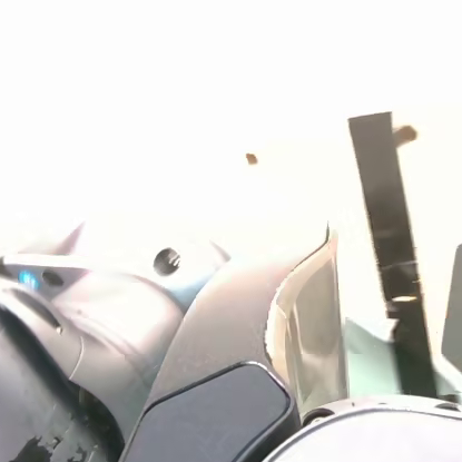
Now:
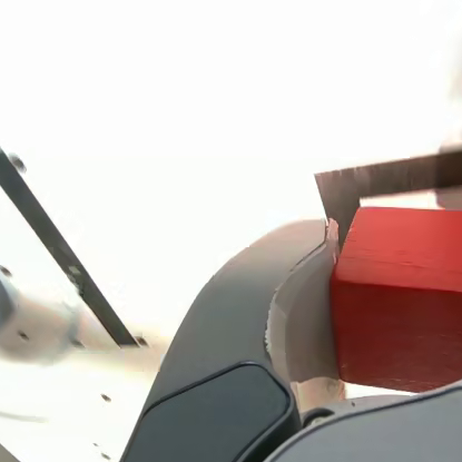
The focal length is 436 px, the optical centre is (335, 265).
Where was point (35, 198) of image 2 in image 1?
[407, 192]
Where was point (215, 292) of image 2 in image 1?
moved
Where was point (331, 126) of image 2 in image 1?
out of view
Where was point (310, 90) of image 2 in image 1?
out of view
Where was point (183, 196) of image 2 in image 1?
out of view
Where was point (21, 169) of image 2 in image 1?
[413, 146]
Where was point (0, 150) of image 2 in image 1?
[393, 115]
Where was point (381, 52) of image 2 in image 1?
out of view
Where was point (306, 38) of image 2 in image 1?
out of view
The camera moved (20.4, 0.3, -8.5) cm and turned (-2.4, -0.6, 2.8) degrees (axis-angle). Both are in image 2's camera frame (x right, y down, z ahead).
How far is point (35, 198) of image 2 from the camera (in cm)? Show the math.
Match in image 1: (407, 192)
Lens distortion: small
Without the rotation = (407, 192) rotated by (2.4, 0.6, -2.8) degrees = (408, 169)
Disparity in x = 408 − 35 = 373 px
Pixels from centre = 408 − 335 = 73 px
Depth = (focal length × move right − pixels from centre × move ahead) ÷ disparity = (436 × 20.4 − 73 × (-8.5)) ÷ 373 = (8894.4 − (-620.5)) ÷ 373 = 9514.9 ÷ 373 = 25.5 cm
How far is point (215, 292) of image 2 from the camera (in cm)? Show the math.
Match in image 1: it moved, so can't triangulate
Depth ≈ 9.1 cm
